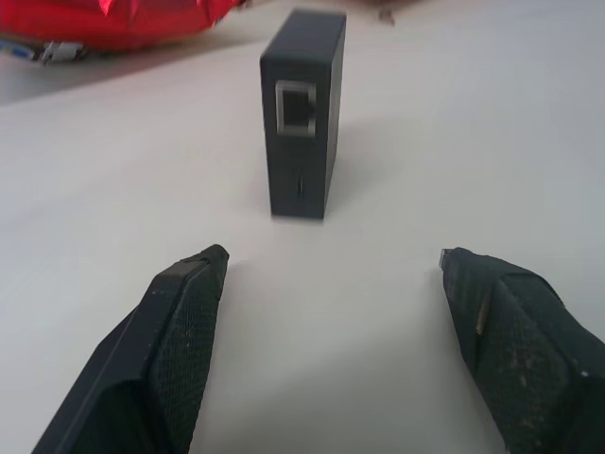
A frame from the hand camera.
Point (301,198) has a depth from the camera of 5 inches.
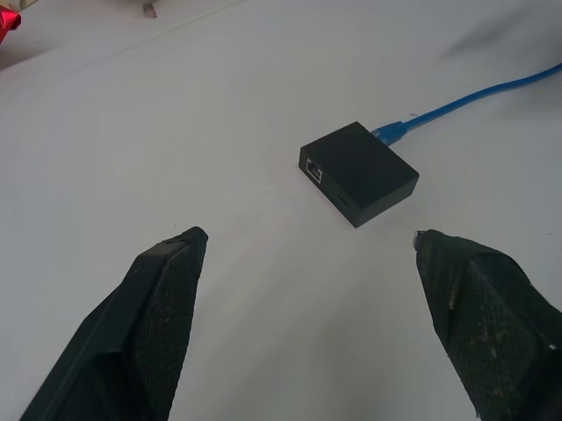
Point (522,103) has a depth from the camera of 10 inches.
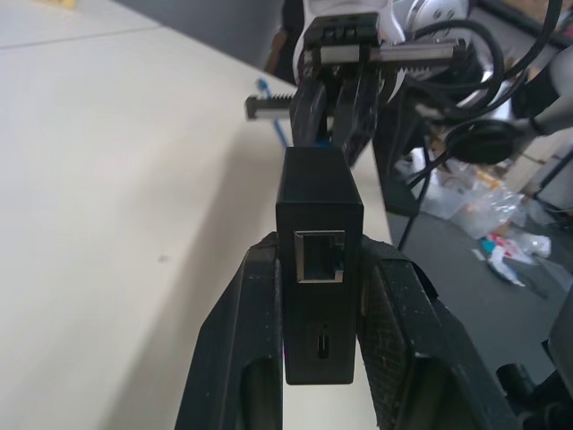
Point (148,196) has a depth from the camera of 9 inches.
